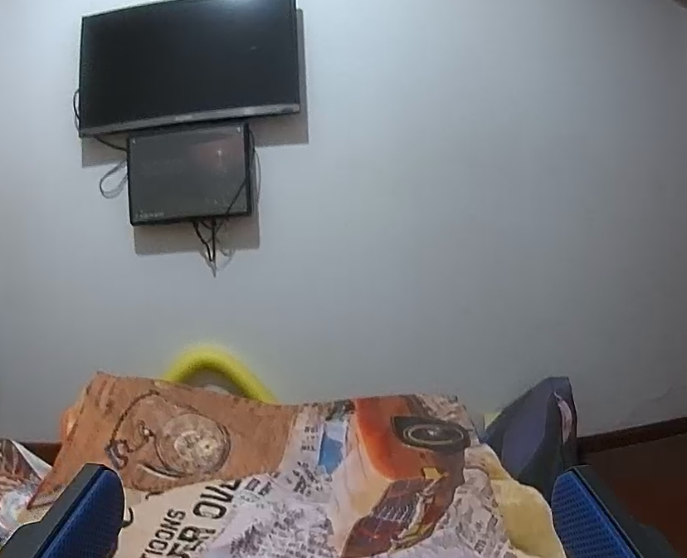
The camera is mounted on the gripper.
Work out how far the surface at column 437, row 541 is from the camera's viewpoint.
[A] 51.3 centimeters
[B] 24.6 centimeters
[A]
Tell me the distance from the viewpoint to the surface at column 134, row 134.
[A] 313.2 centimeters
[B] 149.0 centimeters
[B]
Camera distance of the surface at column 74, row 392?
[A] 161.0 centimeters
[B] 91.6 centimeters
[A]
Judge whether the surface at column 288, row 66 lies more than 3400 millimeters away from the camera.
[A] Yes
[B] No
[B]
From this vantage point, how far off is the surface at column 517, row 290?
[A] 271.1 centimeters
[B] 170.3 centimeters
[B]
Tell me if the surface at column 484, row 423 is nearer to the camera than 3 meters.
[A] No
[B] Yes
[B]
